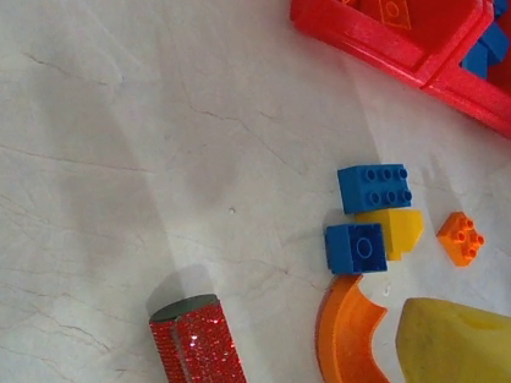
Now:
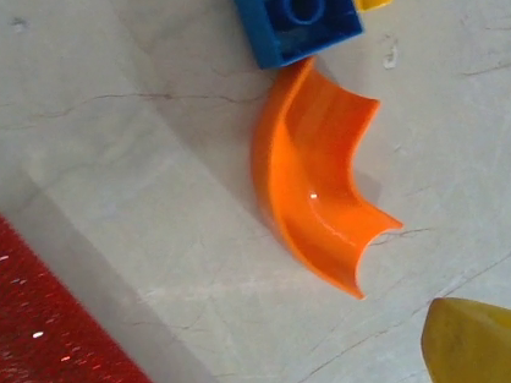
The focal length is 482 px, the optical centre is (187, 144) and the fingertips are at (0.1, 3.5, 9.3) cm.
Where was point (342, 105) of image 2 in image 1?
[366, 308]
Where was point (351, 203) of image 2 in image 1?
[368, 363]
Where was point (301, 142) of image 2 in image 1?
[346, 320]
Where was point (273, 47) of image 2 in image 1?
[350, 262]
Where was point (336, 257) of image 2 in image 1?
out of view
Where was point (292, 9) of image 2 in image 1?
[359, 248]
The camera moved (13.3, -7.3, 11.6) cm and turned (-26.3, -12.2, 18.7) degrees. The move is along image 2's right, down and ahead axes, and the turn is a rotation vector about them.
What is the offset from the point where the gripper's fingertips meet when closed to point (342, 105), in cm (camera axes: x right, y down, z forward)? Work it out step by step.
Same point in image 1: (366, 308)
Lens distortion: small
Corrected for the turn = (366, 308) rotated by (26.3, 12.2, -18.7) degrees = (501, -1)
Disparity in x = 501 - 342 = 159 px
Pixels from centre = 501 - 187 = 314 px
Depth = (focal length · move right - pixels from centre · move ahead) / disparity = (482 · 13.3 - 314 · 11.6) / 159 = (6410.6 - 3642.4) / 159 = 2768.2 / 159 = 17.4 cm
Right of the camera = (x - centre x) · depth / focal length = (342 - 187) · 17.4 / 482 = 5.6 cm
Down from the camera = (y - centre y) · depth / focal length = (105 - 144) · 17.4 / 482 = -1.4 cm
Offset = (right, down, depth) - fingertips = (5.6, -1.4, 17.4) - (0.1, 3.5, 9.3) = (5.5, -4.9, 8.1) cm
Would closing now pinch that exact spot? no
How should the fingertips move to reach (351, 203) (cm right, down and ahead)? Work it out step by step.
Same point in image 1: (368, 363)
Lens distortion: small
Corrected for the turn = (368, 363) rotated by (26.3, 12.2, -18.7) degrees = (509, 54)
Disparity in x = 509 - 351 = 158 px
Pixels from centre = 509 - 187 = 322 px
Depth = (focal length · move right - pixels from centre · move ahead) / disparity = (482 · 13.3 - 322 · 11.6) / 158 = (6410.6 - 3735.2) / 158 = 2675.4 / 158 = 16.9 cm
Right of the camera = (x - centre x) · depth / focal length = (351 - 187) · 16.9 / 482 = 5.8 cm
Down from the camera = (y - centre y) · depth / focal length = (203 - 144) · 16.9 / 482 = 2.1 cm
Offset = (right, down, depth) - fingertips = (5.8, 2.1, 16.9) - (0.1, 3.5, 9.3) = (5.7, -1.4, 7.6) cm
Would closing now pinch that exact spot? no
